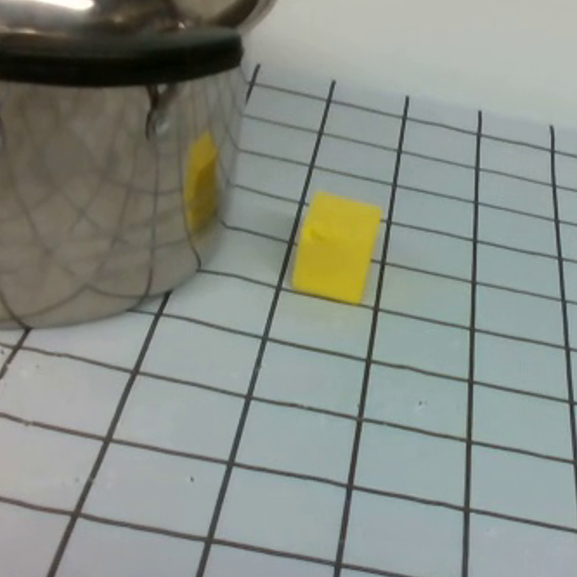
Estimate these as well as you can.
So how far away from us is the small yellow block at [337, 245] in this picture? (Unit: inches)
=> About 22.4 in
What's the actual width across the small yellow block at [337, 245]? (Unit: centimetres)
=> About 4.0 cm
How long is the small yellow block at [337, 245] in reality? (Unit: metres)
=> About 0.056 m
